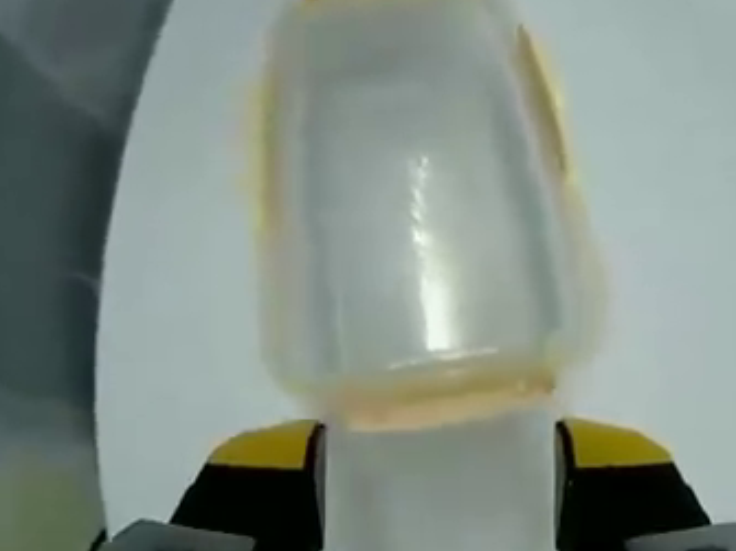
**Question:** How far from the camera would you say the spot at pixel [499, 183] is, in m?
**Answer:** 0.221

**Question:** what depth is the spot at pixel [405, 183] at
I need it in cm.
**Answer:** 23.0

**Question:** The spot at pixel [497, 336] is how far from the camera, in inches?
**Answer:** 7.9

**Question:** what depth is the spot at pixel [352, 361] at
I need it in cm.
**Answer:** 20.9

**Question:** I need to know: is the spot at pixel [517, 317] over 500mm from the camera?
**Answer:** No.

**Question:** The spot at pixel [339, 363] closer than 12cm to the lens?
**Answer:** No.

